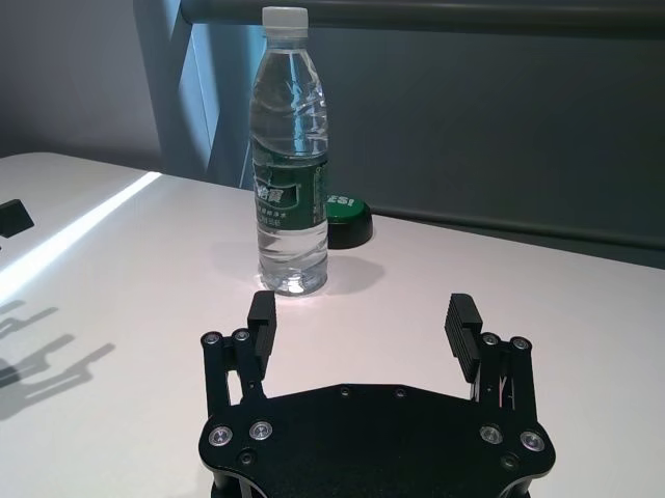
**Question:** Compute the depth of the surface at column 372, row 421 in camera coordinates.
**Answer:** 10.4 cm

**Question:** What's the depth of the surface at column 41, row 338 in this frame?
**Answer:** 31.2 cm

**Question:** Is the surface at column 17, row 127 in front of the surface at column 357, row 49, as seen from the camera?
**Answer:** yes

**Question:** what depth is the surface at column 635, row 77 at
**Answer:** 80.1 cm

**Question:** Could you figure out which of the surface at column 218, row 348 and the surface at column 239, row 119 is farther away?
**Answer:** the surface at column 239, row 119

**Question:** Calculate the distance from the surface at column 17, row 127 to the surface at column 41, row 338.
**Answer:** 62.8 cm

**Question:** What is the direct line distance between the surface at column 218, row 348 and the surface at column 239, row 119?
**Answer:** 91.6 cm

**Question:** Between the surface at column 635, row 77 and the surface at column 372, row 421, what's the distance?
**Answer:** 99.1 cm

